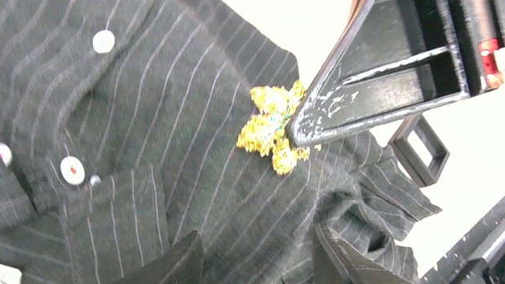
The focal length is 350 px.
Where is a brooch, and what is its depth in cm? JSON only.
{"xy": [264, 139], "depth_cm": 17.1}
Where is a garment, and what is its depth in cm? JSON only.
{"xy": [140, 108], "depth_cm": 18.5}
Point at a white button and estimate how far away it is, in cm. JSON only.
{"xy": [105, 38], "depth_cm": 18.2}
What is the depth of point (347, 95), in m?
0.162
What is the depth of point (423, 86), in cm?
16.4
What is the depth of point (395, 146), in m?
0.397
